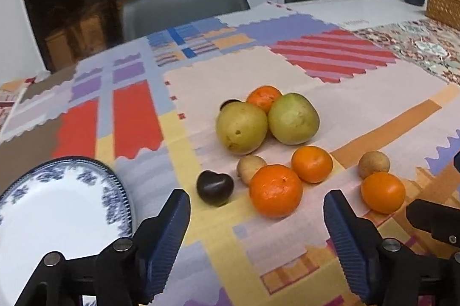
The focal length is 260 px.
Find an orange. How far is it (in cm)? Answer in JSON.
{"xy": [275, 186], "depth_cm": 18.1}
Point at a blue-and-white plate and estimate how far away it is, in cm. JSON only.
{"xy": [69, 205], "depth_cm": 20.0}
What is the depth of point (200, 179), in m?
0.20
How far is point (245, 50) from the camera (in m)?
0.45
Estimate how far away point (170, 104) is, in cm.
33.0
